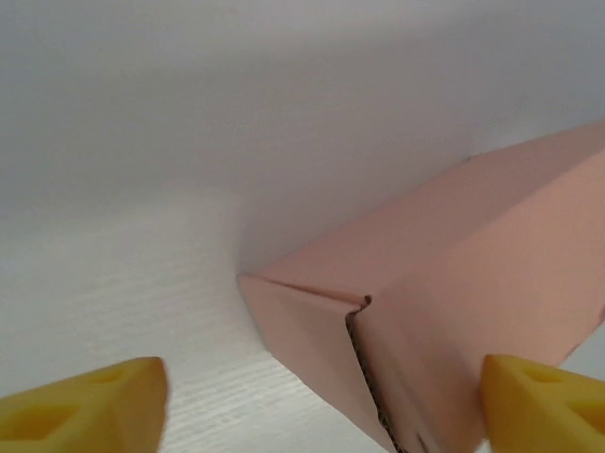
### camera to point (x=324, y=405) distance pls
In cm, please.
Around 20.5 cm

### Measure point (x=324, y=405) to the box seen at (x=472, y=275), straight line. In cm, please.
Around 13.3 cm

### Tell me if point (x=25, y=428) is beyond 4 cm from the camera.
Yes

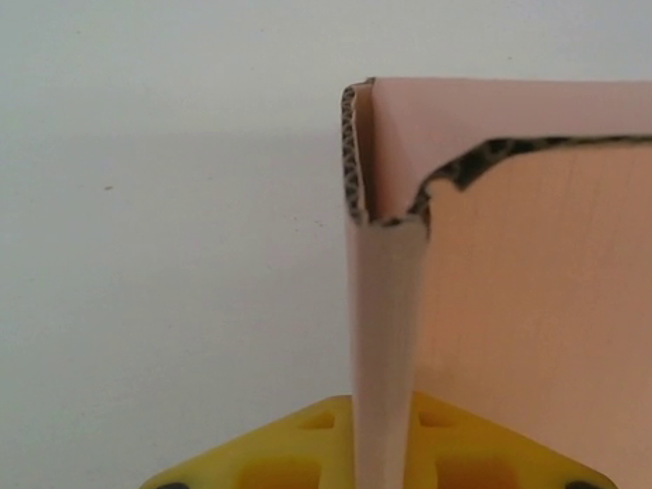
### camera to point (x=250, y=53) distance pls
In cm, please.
Around 32.0 cm

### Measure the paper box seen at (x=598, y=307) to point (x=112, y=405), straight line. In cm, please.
Around 17.9 cm

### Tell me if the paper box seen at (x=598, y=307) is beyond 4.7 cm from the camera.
Yes

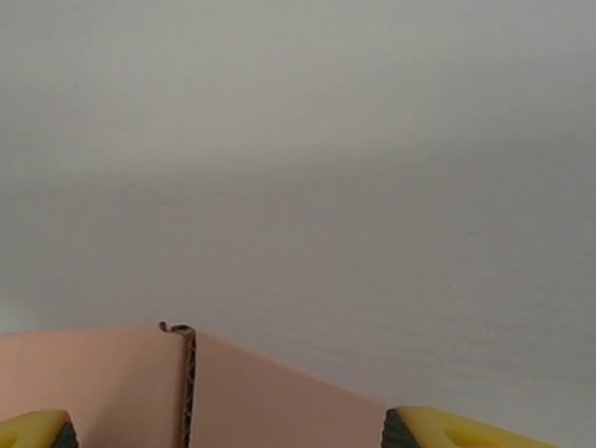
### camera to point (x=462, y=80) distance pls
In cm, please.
Around 19.7 cm

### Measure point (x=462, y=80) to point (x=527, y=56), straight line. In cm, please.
Around 1.9 cm

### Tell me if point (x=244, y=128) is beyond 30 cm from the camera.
No

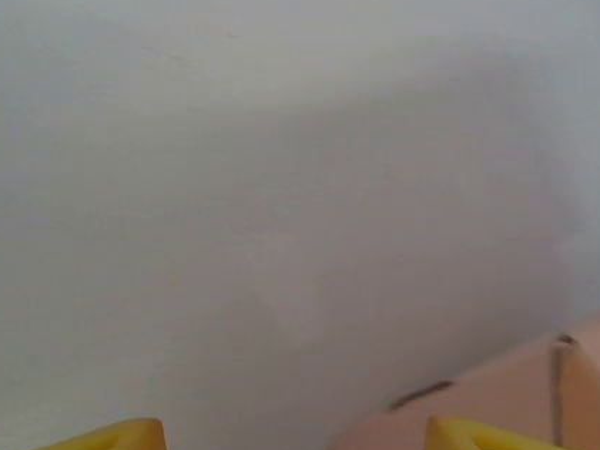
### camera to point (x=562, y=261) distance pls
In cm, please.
Around 31.7 cm

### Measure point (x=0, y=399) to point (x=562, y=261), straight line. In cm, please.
Around 29.1 cm

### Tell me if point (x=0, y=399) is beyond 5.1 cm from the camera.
Yes

